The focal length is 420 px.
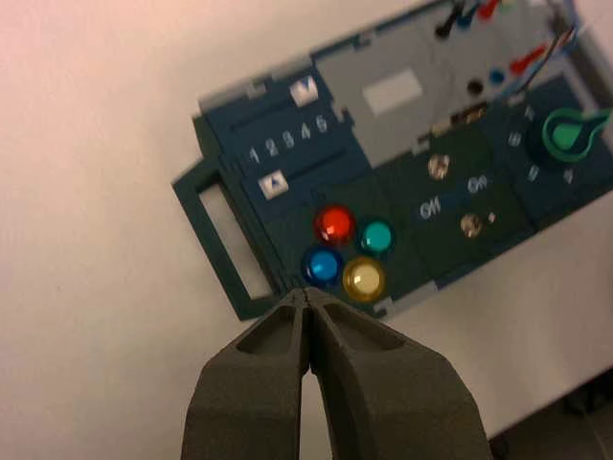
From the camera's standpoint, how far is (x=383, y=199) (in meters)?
0.331

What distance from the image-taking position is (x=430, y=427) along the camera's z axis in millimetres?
71

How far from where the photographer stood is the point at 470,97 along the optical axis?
1.169 ft

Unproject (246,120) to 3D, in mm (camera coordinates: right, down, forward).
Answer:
(-47, -86, 323)

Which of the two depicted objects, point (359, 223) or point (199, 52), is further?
point (199, 52)

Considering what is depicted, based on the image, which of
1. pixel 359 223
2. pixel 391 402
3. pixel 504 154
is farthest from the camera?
pixel 504 154

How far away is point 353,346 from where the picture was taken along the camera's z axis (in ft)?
0.302

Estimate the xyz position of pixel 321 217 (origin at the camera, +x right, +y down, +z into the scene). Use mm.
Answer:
(11, -10, 316)

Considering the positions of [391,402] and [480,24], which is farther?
[480,24]

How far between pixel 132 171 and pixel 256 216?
155 millimetres

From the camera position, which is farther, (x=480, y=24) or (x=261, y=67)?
(x=261, y=67)

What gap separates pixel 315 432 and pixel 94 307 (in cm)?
23.3

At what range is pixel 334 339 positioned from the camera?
9.6 cm

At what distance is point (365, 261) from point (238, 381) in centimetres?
25.0

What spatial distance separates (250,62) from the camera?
42.1 centimetres

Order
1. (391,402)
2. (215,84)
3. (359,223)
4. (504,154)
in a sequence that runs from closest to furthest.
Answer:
(391,402) < (359,223) < (504,154) < (215,84)

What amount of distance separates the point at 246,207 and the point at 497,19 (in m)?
0.276

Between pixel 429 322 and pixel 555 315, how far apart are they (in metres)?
0.134

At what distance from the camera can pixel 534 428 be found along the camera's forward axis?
55.2 centimetres

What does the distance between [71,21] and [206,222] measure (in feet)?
0.900

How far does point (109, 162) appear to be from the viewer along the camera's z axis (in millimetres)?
385

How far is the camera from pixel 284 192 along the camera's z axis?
0.319 metres

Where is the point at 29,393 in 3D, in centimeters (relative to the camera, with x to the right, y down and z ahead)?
(-24.4, 14.4, 34.6)
